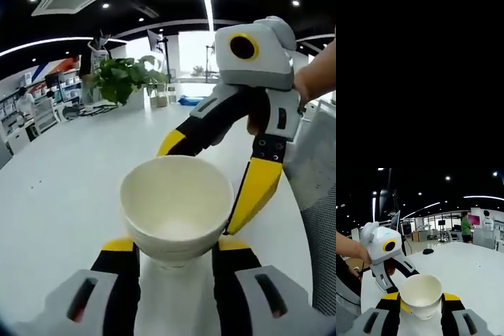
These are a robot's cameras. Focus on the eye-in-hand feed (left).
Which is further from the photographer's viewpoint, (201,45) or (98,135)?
(201,45)

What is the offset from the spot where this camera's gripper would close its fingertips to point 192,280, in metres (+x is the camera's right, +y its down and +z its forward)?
(0.024, 0.080, 0.009)

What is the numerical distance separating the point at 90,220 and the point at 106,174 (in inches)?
4.67

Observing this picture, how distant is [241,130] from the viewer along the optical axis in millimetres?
435

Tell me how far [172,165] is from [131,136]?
368mm

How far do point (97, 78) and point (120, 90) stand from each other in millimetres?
140

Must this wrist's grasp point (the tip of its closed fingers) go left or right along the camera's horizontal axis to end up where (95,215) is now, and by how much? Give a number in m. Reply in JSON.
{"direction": "left", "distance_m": 0.124}

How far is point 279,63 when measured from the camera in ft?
0.24

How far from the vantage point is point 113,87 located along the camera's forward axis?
0.58 metres

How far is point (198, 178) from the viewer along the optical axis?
103 millimetres

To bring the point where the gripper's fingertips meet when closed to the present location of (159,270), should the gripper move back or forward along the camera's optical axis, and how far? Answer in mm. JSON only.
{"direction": "forward", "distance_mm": 22}

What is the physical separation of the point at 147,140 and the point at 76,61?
6.52 meters

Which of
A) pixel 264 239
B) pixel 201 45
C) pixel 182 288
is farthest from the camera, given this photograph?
pixel 201 45

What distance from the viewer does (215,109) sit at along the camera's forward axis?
0.13m

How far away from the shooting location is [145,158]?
0.34 m

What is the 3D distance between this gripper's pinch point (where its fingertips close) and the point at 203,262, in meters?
0.08

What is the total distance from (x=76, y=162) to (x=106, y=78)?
1.405 feet

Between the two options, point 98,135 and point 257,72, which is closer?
point 257,72

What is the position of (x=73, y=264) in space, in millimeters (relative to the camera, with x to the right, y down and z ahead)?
(-137, 138, 144)

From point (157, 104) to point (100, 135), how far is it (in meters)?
0.36

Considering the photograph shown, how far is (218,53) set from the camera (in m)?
0.11

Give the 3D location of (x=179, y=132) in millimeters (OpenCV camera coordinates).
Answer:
(10, -32, 131)

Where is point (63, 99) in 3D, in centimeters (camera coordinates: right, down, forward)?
(-274.8, -177.2, 286.0)

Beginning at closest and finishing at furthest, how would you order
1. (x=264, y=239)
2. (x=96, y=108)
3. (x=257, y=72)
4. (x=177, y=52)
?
(x=257, y=72)
(x=264, y=239)
(x=96, y=108)
(x=177, y=52)

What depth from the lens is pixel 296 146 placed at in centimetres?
7.7

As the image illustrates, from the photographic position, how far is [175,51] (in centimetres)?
416.0

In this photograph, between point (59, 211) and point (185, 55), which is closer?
point (59, 211)
